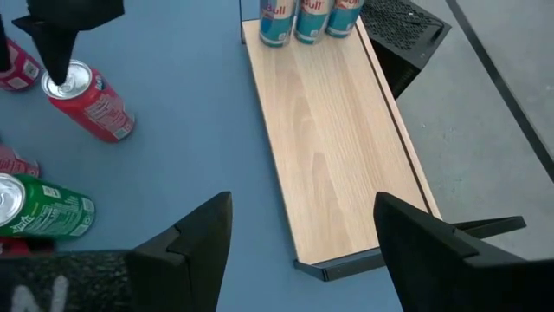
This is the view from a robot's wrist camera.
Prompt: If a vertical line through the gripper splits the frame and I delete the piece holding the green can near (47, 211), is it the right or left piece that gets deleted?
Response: Left.

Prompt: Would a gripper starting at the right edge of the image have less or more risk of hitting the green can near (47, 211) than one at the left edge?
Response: Less.

